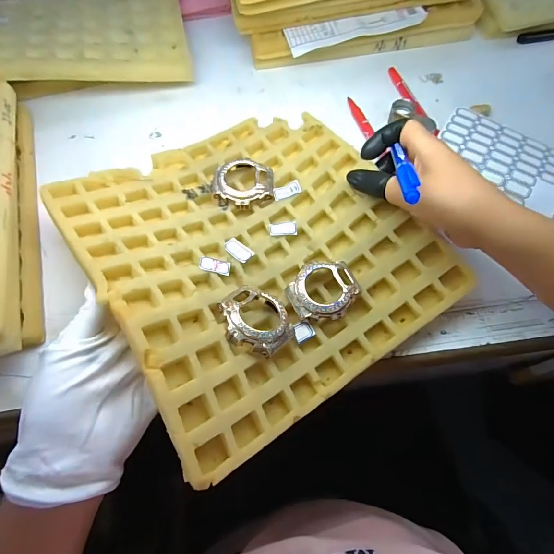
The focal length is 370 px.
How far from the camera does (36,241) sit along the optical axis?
0.330 meters

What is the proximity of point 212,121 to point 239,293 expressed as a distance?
0.221 meters

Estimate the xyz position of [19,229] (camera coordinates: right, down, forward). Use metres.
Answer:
(-0.224, -0.042, 0.320)

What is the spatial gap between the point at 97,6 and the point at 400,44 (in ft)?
1.119

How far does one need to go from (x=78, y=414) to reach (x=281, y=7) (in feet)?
1.250

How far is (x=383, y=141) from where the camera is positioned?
1.003ft

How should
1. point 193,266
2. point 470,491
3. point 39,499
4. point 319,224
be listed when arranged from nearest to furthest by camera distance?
point 39,499, point 193,266, point 319,224, point 470,491

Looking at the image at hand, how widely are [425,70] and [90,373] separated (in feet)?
1.488

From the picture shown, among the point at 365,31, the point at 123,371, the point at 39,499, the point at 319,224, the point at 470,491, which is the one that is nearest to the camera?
the point at 39,499

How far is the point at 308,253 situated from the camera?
1.027 ft

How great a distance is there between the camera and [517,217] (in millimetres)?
244

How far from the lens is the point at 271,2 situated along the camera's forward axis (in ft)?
1.113

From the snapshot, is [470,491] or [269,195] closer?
[269,195]

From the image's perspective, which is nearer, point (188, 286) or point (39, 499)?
point (39, 499)

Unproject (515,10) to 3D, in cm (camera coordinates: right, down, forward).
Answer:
(26.6, -29.7, 41.1)

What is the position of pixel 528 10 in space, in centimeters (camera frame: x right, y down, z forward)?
(28.1, -29.8, 41.1)

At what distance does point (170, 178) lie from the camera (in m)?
0.337

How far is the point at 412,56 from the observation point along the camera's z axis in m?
0.427

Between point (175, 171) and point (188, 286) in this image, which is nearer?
point (188, 286)

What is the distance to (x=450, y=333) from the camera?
29.9 centimetres

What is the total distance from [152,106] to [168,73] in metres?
0.038

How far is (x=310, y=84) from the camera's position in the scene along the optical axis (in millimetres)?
413

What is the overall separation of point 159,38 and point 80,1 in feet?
0.317
